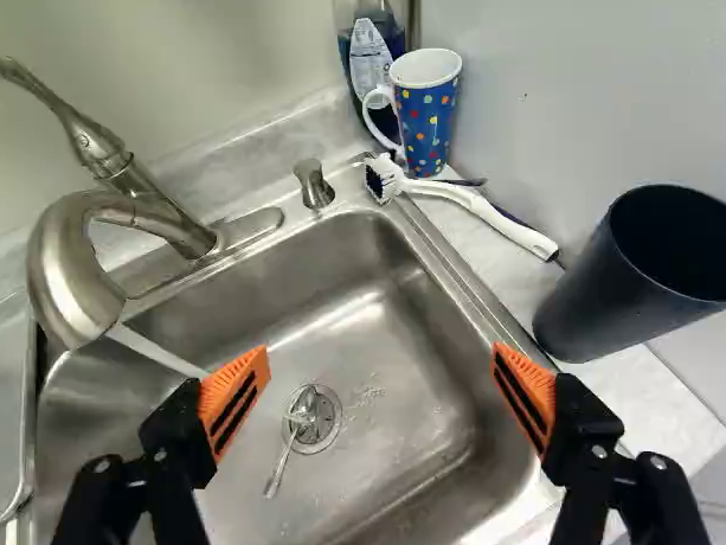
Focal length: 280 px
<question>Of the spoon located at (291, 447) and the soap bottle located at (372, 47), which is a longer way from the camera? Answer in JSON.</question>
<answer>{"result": "spoon"}</answer>
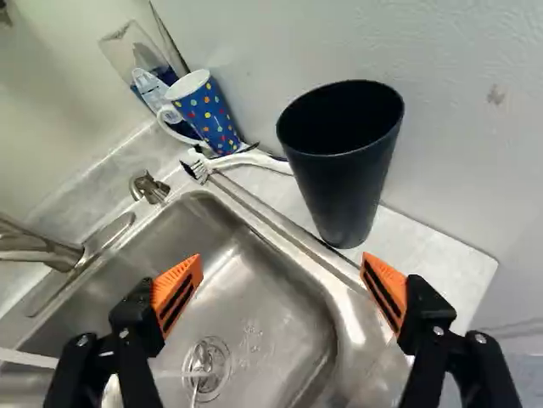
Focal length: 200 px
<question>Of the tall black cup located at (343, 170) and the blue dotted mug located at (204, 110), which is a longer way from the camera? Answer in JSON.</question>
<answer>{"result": "blue dotted mug"}</answer>
